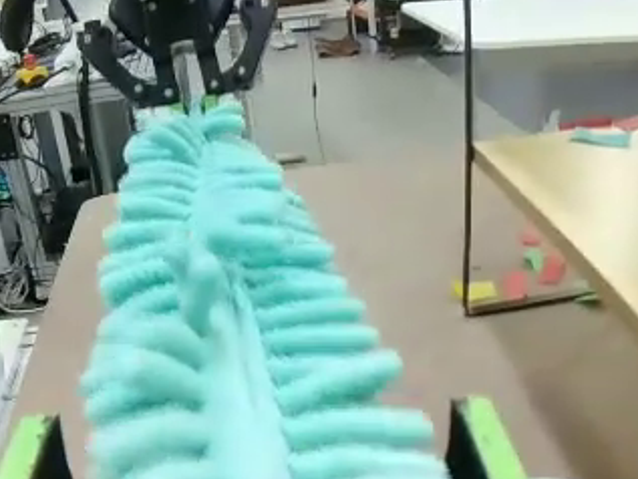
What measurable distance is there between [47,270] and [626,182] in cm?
213.6

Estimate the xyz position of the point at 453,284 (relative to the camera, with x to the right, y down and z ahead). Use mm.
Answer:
(128, 43, 681)

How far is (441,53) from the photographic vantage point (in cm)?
511.9

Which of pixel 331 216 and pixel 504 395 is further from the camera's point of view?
pixel 331 216

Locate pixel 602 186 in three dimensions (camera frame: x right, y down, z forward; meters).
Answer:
(0.195, -0.035, 0.471)

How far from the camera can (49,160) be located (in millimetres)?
2414

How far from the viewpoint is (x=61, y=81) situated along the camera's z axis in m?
2.043

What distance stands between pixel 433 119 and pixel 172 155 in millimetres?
3617

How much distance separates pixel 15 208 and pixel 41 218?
3.89 inches

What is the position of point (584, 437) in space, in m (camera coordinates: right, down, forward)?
(0.192, 0.141, 0.485)

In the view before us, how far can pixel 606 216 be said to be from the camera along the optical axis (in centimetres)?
43.1

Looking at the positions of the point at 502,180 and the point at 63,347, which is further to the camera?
the point at 63,347

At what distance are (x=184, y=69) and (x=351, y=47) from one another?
528.5cm

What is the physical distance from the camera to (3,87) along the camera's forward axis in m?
2.133

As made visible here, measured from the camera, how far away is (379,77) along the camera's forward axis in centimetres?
462.7

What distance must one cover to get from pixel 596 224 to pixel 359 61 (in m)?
4.754

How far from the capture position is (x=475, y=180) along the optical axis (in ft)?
2.914

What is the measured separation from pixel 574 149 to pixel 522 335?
0.166 meters

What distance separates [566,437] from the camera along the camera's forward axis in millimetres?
488

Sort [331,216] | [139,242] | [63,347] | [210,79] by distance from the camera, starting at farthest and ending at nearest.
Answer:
[331,216], [63,347], [210,79], [139,242]

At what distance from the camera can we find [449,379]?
0.557 m

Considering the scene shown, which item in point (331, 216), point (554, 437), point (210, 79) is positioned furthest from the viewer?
point (331, 216)
